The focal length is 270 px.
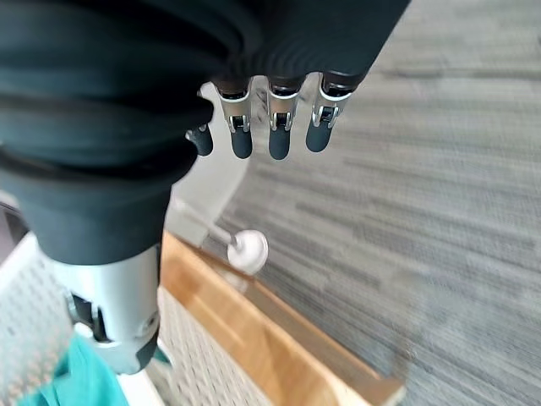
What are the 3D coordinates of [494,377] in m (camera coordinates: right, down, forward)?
(0.397, 0.270, 0.441)

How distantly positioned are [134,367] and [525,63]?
1.03m

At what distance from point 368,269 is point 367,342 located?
0.509 feet

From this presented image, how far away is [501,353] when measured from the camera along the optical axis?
45.0cm

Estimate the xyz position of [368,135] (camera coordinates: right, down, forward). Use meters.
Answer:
(0.335, -0.241, 0.804)

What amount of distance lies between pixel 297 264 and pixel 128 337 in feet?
2.21

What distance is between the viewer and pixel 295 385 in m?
0.19

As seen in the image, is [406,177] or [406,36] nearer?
[406,177]

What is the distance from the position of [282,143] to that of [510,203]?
2.043ft

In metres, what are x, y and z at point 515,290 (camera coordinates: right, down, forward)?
(0.466, 0.134, 0.480)

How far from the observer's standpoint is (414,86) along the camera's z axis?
2.646ft

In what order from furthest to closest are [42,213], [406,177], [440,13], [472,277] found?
1. [440,13]
2. [406,177]
3. [472,277]
4. [42,213]

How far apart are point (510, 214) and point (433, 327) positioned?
27.9cm

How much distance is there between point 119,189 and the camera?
0.05 meters

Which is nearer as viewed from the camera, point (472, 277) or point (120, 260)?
point (120, 260)

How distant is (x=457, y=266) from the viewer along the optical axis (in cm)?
54.1

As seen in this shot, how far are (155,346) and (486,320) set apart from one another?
0.61 meters

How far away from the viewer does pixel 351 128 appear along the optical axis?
2.783ft

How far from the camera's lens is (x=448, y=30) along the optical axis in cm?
84.5

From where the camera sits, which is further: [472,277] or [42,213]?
[472,277]

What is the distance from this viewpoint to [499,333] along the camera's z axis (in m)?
0.46

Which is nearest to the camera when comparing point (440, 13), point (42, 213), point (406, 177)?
point (42, 213)

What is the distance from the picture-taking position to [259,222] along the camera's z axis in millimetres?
859
